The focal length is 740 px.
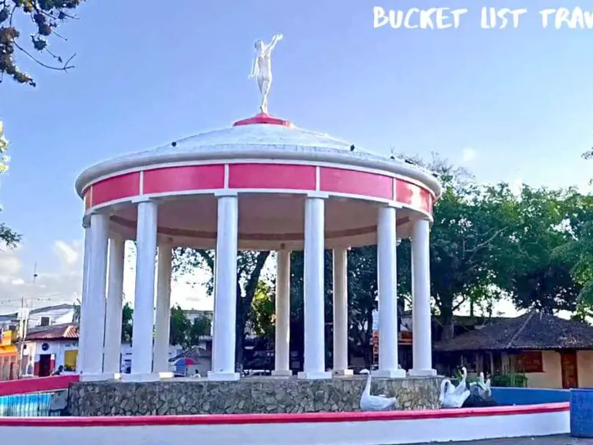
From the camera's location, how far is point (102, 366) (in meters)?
17.5

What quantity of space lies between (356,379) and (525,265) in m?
25.4

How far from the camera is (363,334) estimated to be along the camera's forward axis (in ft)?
137

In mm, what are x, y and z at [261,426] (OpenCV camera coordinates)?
(-573, 3328, 12135)

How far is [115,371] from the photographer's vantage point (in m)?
19.0

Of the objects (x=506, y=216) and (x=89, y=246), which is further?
(x=506, y=216)

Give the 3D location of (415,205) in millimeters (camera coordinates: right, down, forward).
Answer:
(2841, -417, 17890)

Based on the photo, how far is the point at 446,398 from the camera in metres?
16.4

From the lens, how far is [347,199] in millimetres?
16450

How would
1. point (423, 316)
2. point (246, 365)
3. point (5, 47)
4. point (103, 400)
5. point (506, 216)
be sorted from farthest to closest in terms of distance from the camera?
point (246, 365)
point (506, 216)
point (423, 316)
point (103, 400)
point (5, 47)

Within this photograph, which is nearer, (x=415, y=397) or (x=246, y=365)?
(x=415, y=397)

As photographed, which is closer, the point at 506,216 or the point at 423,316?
the point at 423,316

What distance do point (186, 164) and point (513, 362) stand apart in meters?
27.3

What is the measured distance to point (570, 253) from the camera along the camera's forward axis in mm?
32187

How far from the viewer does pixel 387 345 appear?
54.1ft

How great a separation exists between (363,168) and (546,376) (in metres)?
25.4

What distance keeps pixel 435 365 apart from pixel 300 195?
29240mm

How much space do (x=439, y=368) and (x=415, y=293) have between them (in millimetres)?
25698

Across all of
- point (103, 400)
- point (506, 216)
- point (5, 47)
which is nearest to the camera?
point (5, 47)

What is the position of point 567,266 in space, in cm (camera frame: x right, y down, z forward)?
(1489, 244, 4116)

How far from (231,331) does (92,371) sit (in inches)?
148

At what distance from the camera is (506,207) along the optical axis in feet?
126

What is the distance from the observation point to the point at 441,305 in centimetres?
4137
